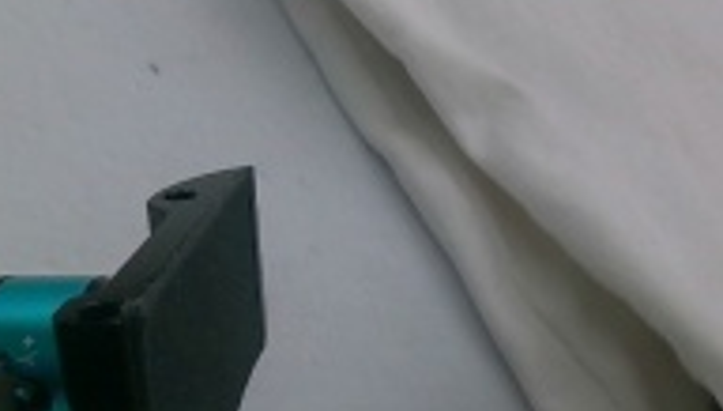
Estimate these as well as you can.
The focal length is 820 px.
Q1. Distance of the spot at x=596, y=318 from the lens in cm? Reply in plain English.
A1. 14.1 centimeters, roughly.

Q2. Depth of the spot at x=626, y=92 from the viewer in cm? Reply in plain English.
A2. About 18.2 centimeters.

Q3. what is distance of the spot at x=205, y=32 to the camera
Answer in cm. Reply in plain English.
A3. Close to 17.9 centimeters.

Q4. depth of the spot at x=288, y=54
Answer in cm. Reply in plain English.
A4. 17.8 centimeters, roughly.

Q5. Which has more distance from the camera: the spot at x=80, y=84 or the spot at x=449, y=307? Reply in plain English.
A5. the spot at x=80, y=84

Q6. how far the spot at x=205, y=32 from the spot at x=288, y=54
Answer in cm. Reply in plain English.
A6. About 1.8 centimeters.

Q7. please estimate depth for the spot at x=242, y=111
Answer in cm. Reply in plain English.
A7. The depth is 16.6 centimeters.

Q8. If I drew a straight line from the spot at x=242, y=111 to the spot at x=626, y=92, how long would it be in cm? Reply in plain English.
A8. Somewhere around 8.6 centimeters.

